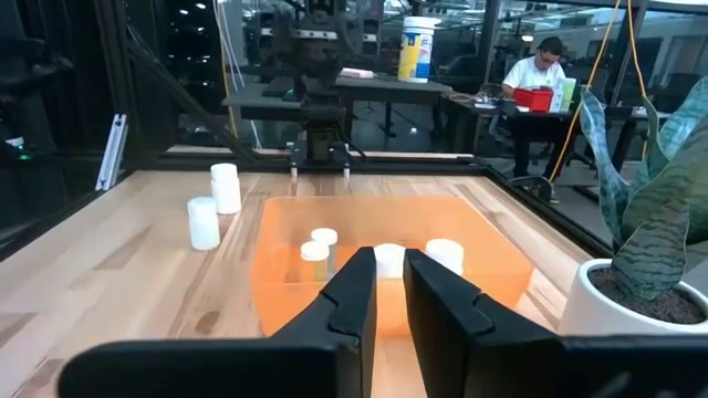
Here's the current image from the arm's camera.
Checking: how far is point (141,326) from point (550,295)?
A: 1356mm
B: 232mm
C: 753mm
D: 418mm
D
Measure the straight-line distance from point (237,223) to point (666,69).
A: 20596mm
B: 1938mm
C: 9367mm
D: 4260mm
D
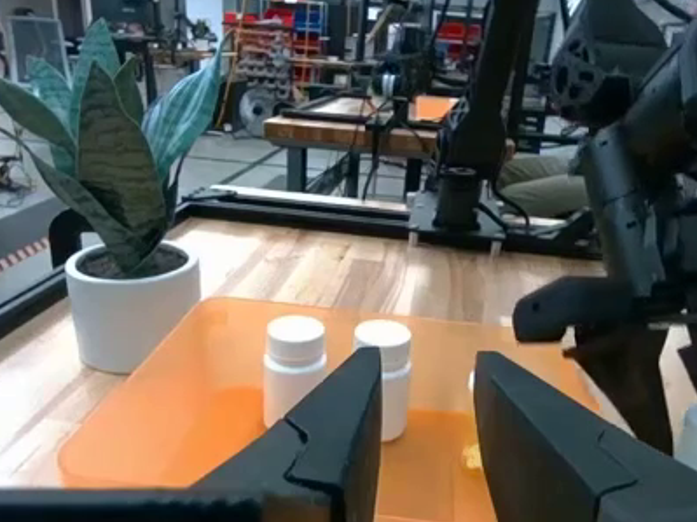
Checking: how far is point (661,171) from point (245,131)?
A: 15892mm
B: 6667mm
C: 10294mm
D: 4318mm
D
Measure the straight-line distance from point (7,285) to point (634,213).
A: 4107mm
B: 2722mm
B
